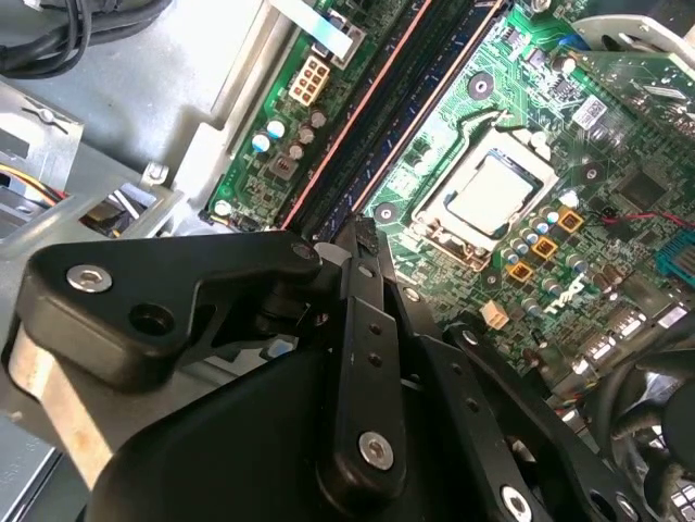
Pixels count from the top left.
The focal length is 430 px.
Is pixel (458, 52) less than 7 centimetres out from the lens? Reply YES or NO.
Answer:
NO
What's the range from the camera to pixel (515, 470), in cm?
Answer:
7.0
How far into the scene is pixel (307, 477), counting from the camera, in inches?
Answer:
2.4
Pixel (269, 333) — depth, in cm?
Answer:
10.6
